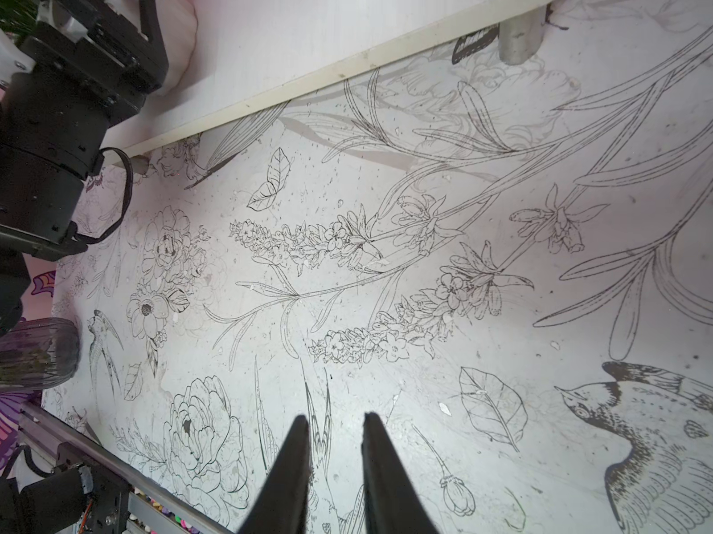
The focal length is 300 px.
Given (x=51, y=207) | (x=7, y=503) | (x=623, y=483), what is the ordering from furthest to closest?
(x=7, y=503) > (x=51, y=207) > (x=623, y=483)

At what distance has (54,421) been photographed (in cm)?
47.3

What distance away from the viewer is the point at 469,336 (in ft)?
0.669

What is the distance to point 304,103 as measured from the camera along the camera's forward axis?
282 mm

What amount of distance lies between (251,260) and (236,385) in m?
0.117

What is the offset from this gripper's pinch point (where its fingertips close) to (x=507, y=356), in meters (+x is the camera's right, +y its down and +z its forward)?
(0.099, 0.002, 0.098)

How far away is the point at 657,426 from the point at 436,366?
0.351ft

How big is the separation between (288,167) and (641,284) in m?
0.263

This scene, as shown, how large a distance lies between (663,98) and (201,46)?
0.331 metres

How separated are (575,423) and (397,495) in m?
0.161

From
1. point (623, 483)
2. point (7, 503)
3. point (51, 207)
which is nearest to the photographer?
point (623, 483)

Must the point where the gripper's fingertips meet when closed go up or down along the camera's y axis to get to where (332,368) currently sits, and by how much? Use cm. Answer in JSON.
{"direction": "down", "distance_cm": 2.8}

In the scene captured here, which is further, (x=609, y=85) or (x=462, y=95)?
(x=462, y=95)

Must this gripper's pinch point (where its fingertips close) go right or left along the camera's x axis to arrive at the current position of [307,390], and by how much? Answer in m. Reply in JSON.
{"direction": "left", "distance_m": 0.036}

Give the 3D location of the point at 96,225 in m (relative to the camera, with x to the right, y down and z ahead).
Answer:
(-0.433, -0.064, 0.464)

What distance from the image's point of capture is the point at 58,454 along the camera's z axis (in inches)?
17.27

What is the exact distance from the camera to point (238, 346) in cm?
29.7

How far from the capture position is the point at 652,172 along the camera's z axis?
171 mm

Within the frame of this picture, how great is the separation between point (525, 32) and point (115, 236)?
0.537m

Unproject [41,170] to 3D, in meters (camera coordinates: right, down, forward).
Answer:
(-0.210, -0.060, 0.183)

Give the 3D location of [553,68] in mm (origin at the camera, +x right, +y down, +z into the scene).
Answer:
(121, -115, 195)

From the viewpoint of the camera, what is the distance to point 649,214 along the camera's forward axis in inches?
6.71

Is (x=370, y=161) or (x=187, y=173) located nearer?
(x=370, y=161)

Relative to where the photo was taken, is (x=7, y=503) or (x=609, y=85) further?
(x=7, y=503)

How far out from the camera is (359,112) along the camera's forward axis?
0.254 m

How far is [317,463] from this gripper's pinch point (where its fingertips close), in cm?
18.3

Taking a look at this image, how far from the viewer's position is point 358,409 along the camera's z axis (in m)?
0.234
